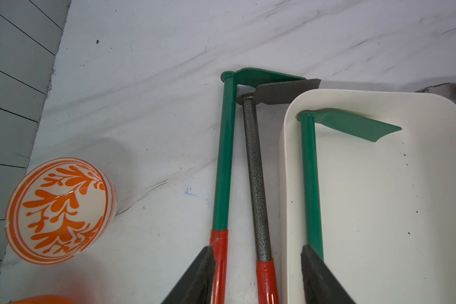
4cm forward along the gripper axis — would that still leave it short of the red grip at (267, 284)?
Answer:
yep
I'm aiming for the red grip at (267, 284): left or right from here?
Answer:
Right, as far as I can tell.
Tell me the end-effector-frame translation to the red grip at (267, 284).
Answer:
Go 2.4cm right, 16.0cm down and 7.0cm forward.
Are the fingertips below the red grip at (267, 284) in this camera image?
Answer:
Nope.
